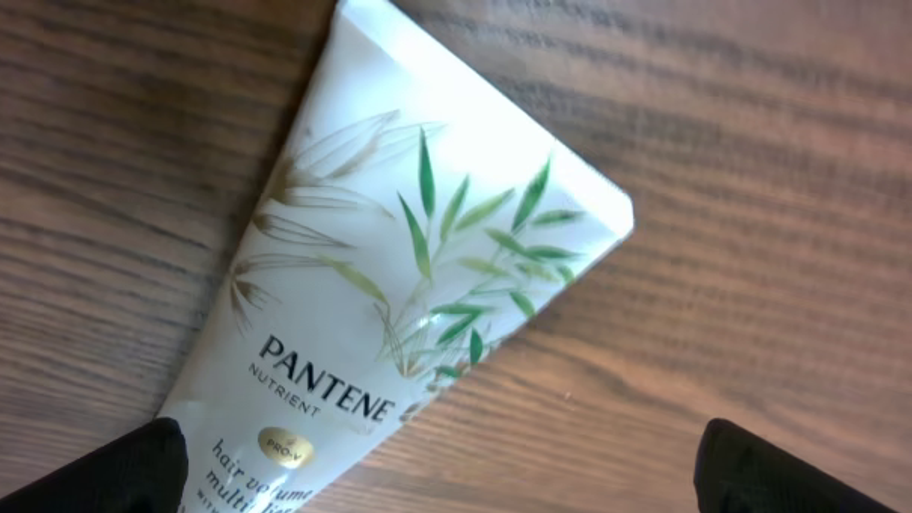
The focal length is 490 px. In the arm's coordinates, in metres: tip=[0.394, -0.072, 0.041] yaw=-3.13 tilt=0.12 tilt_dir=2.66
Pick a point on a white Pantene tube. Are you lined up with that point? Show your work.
White Pantene tube: at (434, 218)
Where the gripper would land: (419, 390)
Offset right in the picture ≈ 0.003 m
Offset up in the picture ≈ 0.037 m
Picture right, in the arm's axes = (cos(yaw), sin(yaw)) = (cos(-3.13), sin(-3.13)) = (-1.000, -0.012)
Picture up, in the arm's axes = (-sin(yaw), cos(yaw)) = (0.012, -1.000)
Move = offset right · picture right + offset up · picture up = 0.003 · (-1.000, -0.012) + 0.037 · (0.012, -1.000) = (-0.003, -0.037) m
Goal = tip + move = (0.394, -0.072) + (-0.003, -0.037) = (0.391, -0.109) m
Distance to move = √((-0.003)² + (-0.037)²) = 0.037 m
Lined up (within 0.02 m)? 0.037 ≥ 0.02, so no
